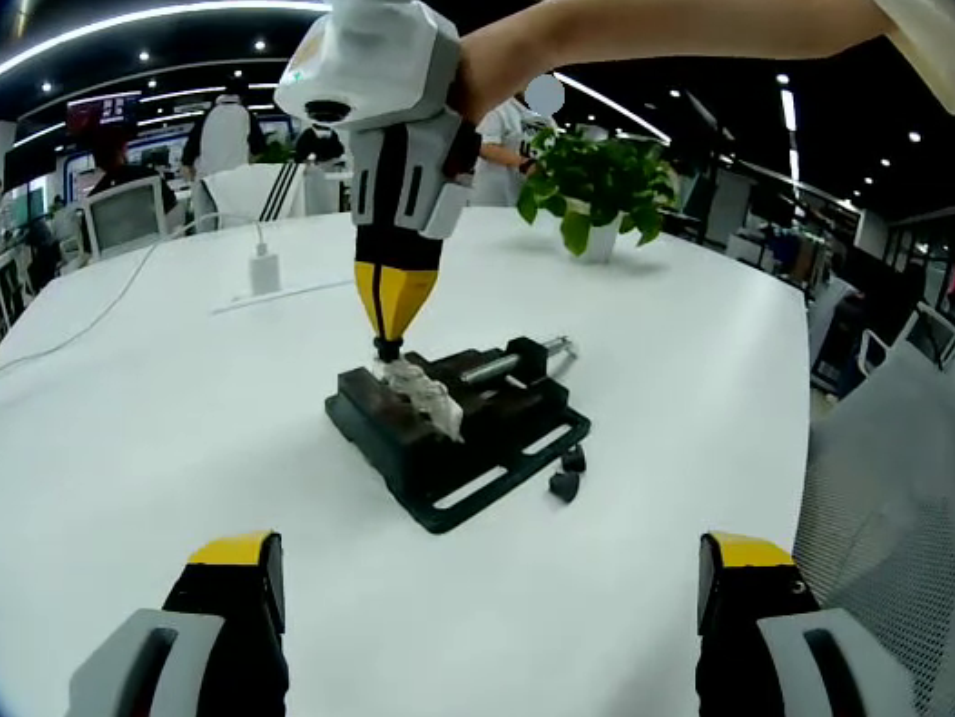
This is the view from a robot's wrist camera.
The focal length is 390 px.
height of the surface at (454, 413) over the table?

about 0.044 m

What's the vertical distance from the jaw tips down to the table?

about 0.059 m

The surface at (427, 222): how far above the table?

about 0.137 m

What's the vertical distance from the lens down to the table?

about 0.168 m

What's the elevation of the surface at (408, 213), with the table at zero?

about 0.141 m

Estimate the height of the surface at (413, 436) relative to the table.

about 0.042 m

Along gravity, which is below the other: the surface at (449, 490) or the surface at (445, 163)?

the surface at (449, 490)

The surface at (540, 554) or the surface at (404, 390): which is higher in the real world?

the surface at (404, 390)

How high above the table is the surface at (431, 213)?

about 0.142 m

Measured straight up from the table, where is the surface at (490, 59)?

about 0.229 m

